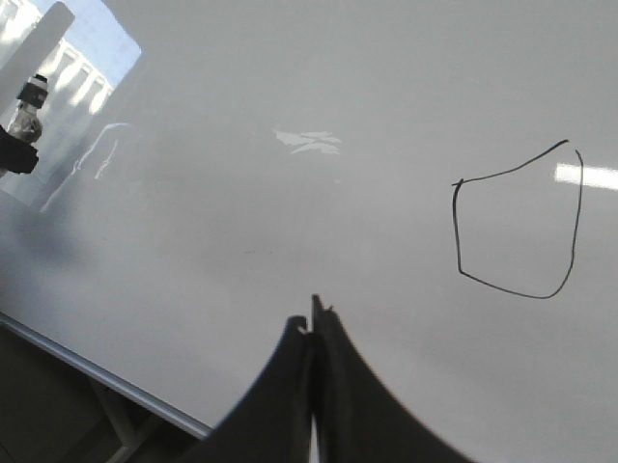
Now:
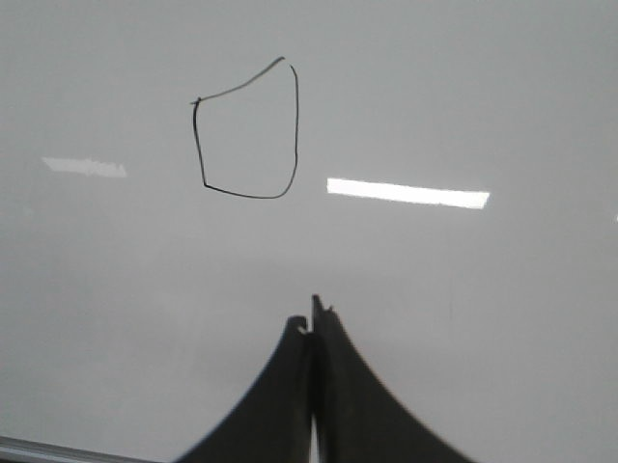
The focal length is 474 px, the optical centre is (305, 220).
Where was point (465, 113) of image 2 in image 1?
out of view
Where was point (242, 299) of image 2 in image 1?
[493, 400]
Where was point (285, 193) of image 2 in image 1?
[554, 295]
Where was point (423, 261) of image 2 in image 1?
out of view
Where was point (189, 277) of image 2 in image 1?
[436, 363]
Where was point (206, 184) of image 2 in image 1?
[461, 270]
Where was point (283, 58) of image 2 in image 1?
[567, 141]
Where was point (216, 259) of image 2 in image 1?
[466, 352]
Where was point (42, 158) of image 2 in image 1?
[308, 223]
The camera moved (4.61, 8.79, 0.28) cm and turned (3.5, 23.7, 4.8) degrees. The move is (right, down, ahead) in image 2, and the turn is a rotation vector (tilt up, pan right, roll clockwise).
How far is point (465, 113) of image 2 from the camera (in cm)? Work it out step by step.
Same point in image 1: out of view, so can't triangulate
Estimated depth ≈ 36.8 cm
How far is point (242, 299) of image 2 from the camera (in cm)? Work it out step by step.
Same point in image 1: (493, 400)
Lens distortion: small
Corrected for the turn = (493, 400) rotated by (-3.5, -23.7, -4.8) degrees = (304, 411)
Shift in y = 411 − 299 = 112 px
Pixels from centre = 411 − 220 = 191 px
Depth = (focal length × move down − pixels from centre × move ahead) / shift = (474 × 8.79 − 191 × 0.28) / 112 = (4166.46 − 53.48) / 112 = 4112.98 / 112 = 36.7 cm
